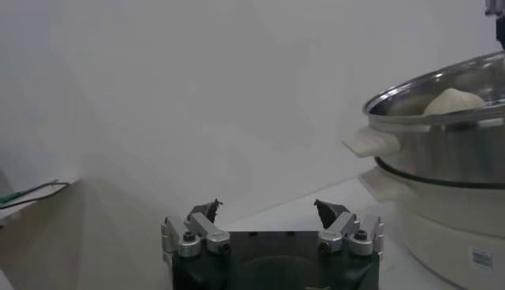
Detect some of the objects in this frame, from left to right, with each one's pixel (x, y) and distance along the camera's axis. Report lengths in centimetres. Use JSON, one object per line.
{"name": "white electric steamer pot", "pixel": [444, 175], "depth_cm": 24.9}
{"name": "silver metal steamer basket", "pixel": [466, 149], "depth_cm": 22.6}

